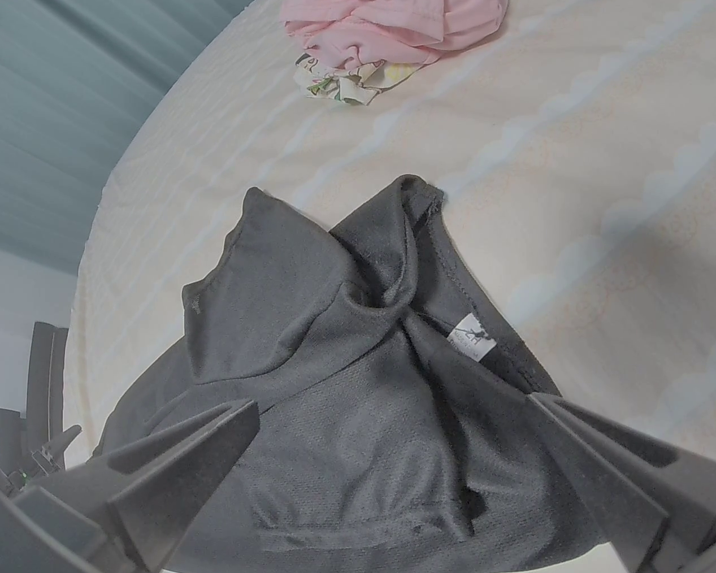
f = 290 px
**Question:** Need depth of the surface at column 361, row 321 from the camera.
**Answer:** 150 mm.

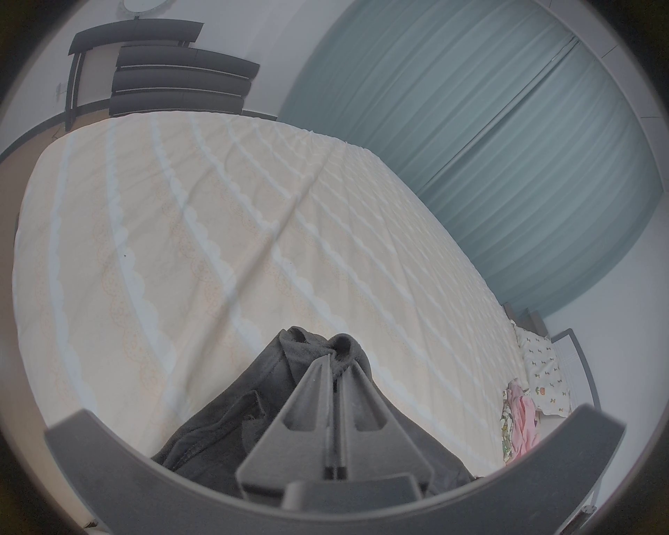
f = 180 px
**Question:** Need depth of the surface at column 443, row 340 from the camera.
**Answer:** 300 mm.

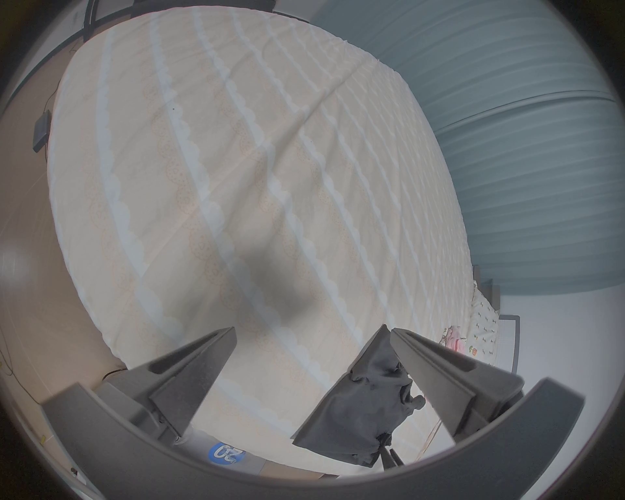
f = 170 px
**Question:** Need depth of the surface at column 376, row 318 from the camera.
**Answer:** 249 mm.

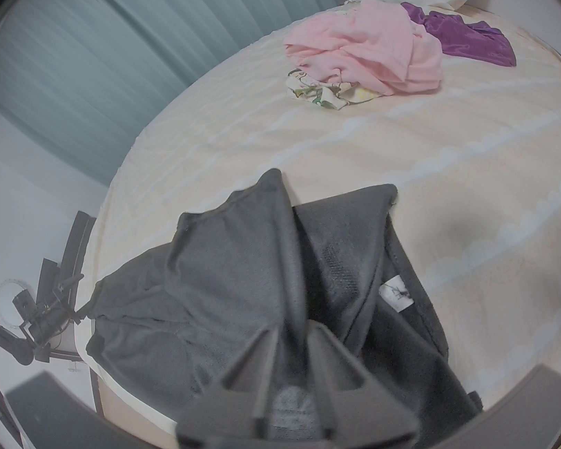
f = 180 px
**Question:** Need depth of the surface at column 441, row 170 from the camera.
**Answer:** 107 mm.

